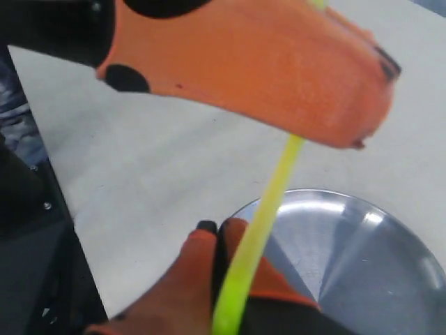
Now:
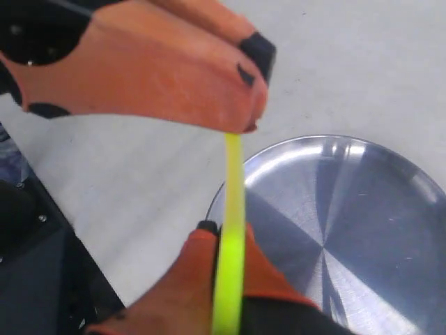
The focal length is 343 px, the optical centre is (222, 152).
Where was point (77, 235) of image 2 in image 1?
[75, 230]
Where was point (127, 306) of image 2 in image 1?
[109, 315]
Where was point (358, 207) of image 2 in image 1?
[362, 274]
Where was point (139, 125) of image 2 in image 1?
[161, 137]
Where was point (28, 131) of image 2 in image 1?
[52, 116]
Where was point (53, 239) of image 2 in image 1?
[51, 229]
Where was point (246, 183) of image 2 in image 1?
hidden
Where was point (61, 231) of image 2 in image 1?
[61, 223]
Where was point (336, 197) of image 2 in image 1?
[341, 258]
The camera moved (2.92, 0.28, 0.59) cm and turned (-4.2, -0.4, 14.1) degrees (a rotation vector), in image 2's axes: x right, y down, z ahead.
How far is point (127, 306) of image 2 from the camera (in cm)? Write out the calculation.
Same point in image 1: (109, 315)
Lens distortion: small
Without the rotation = (109, 315) rotated by (4.2, 0.4, -14.1) degrees = (154, 306)
Disparity in x = 154 - 127 = 27 px
Pixels from centre = 154 - 222 = -68 px
Depth = (focal length × move right - pixels from centre × move ahead) / disparity = (343 × 2.92 - (-68) × 0.59) / 27 = (1001.56 - (-40.12)) / 27 = 1041.68 / 27 = 38.6 cm
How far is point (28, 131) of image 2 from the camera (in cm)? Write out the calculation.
Same point in image 1: (52, 116)
Lens distortion: small
Without the rotation = (52, 116) rotated by (4.2, 0.4, -14.1) degrees = (47, 133)
Disparity in x = 47 - 28 = 19 px
Pixels from centre = 47 - 222 = -175 px
Depth = (focal length × move right - pixels from centre × move ahead) / disparity = (343 × 2.92 - (-175) × 0.59) / 19 = (1001.56 - (-103.25)) / 19 = 1104.81 / 19 = 58.1 cm
